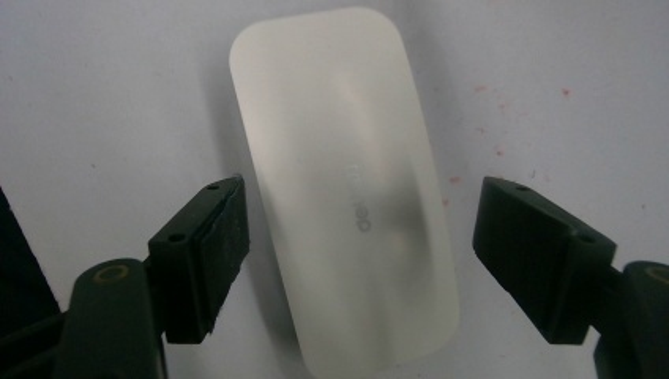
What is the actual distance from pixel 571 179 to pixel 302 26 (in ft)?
0.483

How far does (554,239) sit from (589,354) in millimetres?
155

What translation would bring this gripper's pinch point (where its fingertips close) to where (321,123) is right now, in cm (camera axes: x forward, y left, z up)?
(0.7, 1.3, 2.9)

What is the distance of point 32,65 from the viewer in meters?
0.120

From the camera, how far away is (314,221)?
12.0 cm

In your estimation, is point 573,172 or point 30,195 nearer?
point 30,195

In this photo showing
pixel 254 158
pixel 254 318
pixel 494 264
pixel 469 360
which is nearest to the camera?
pixel 494 264

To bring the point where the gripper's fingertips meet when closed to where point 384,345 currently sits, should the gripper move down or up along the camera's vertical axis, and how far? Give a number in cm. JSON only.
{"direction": "down", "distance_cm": 5.2}

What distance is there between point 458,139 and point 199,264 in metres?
0.125

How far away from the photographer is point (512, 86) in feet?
0.520

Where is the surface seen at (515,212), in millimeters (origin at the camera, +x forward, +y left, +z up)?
(83, -44, -6)

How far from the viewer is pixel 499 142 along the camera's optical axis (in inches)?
6.27

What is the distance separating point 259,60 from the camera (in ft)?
0.381

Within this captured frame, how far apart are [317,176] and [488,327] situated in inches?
4.56

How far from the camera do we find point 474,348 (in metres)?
0.163

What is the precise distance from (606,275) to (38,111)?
0.174 meters

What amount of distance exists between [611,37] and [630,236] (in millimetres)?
101

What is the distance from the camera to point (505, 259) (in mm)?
86

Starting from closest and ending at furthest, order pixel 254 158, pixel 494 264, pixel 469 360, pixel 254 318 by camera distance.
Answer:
pixel 494 264, pixel 254 158, pixel 254 318, pixel 469 360

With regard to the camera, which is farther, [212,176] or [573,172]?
[573,172]

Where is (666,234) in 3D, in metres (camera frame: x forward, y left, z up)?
(0.182, -0.178, -0.024)

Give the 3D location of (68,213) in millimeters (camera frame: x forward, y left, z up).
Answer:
(125, 98, -9)

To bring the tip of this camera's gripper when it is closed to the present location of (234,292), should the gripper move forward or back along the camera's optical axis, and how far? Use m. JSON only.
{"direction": "forward", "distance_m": 0.027}

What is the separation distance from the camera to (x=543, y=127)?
16.3cm

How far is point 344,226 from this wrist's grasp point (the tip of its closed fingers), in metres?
0.013

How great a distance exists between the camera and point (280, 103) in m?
0.118

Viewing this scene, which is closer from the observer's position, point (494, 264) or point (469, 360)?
point (494, 264)
